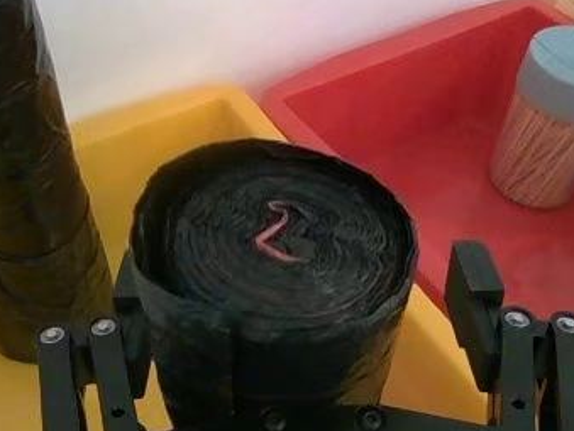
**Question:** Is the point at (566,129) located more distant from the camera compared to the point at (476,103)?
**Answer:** no

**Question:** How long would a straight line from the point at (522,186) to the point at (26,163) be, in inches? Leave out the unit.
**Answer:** 9.6

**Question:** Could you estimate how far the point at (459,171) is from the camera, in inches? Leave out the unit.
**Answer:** 14.5

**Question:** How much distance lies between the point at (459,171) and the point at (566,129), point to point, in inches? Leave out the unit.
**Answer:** 2.8

